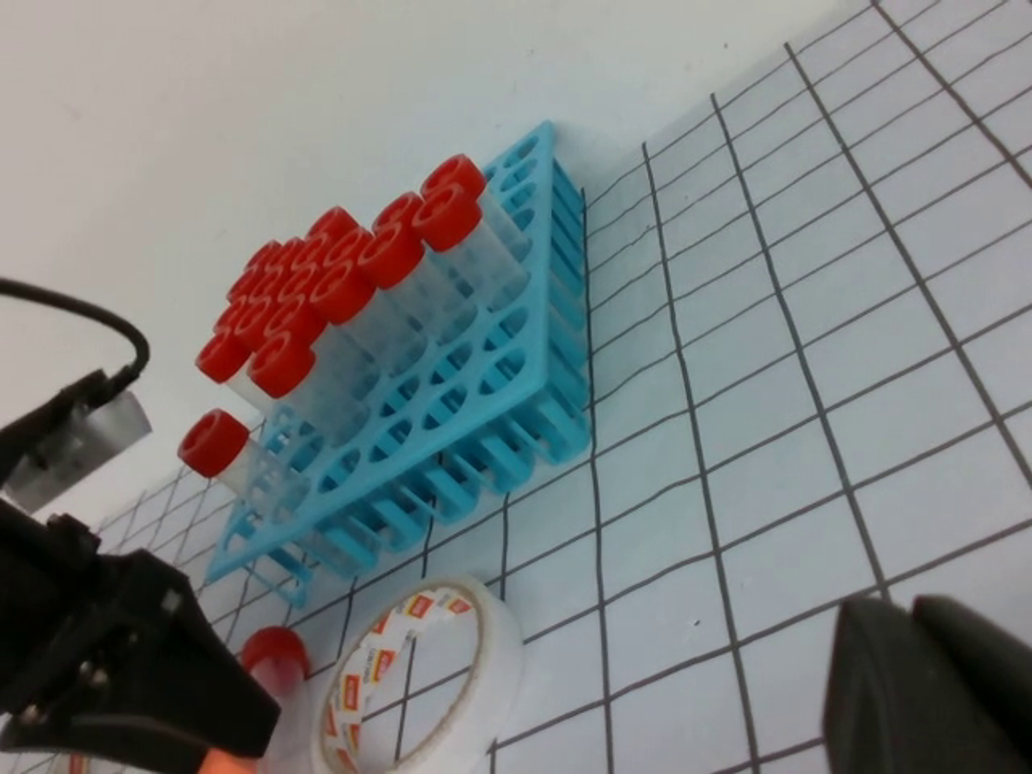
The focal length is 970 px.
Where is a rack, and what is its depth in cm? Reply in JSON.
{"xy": [482, 403], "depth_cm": 37.5}
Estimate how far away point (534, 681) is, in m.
0.331
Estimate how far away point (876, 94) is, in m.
0.436
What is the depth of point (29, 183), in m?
0.577
